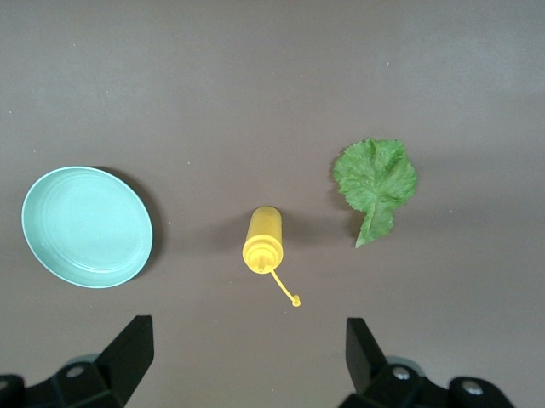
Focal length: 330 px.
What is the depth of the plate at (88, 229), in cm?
50.1
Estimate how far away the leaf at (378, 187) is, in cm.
51.1
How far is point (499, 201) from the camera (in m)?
0.50
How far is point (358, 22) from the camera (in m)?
0.44
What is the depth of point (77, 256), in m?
0.53
